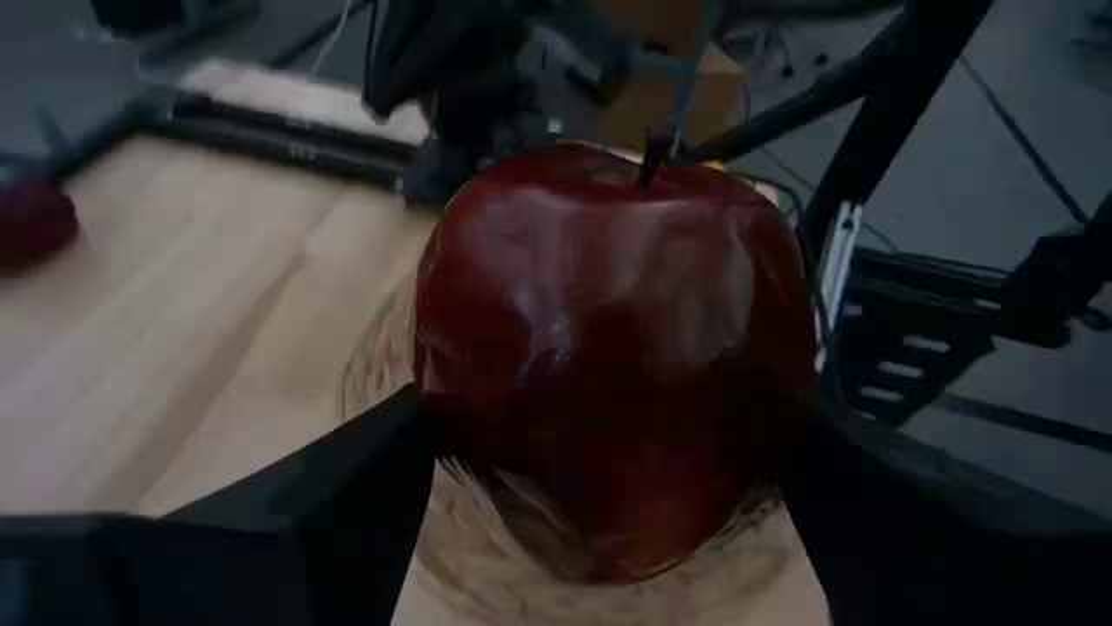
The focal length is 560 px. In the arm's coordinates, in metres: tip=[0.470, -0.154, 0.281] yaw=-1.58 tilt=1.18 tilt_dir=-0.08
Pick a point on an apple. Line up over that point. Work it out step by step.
Apple: at (612, 355)
Going straight down, the gripper lands at: (611, 416)
Gap right in the image ~ -0.008 m
Gap up in the image ~ -0.013 m, ignoring height (the point only appears above the landing spot because of the viewpoint)
Image right, in the arm's axes = (cos(yaw), sin(yaw)) = (cos(-1.58), sin(-1.58)) = (-0.009, -1.000)
Image up, in the arm's axes = (-sin(yaw), cos(yaw)) = (1.000, -0.009)
Move = gap right * image right + gap up * image up = -0.008 * (-0.009, -1.000) + (-0.013) * (1.000, -0.009) = (-0.013, 0.008) m
Target = tip + move = (0.470, -0.154) + (-0.013, 0.008) = (0.457, -0.146) m
Distance to move = sqrt((-0.013)**2 + 0.008**2) = 0.015 m
Lined up already (within 0.02 m)? 0.015 < 0.02, so yes
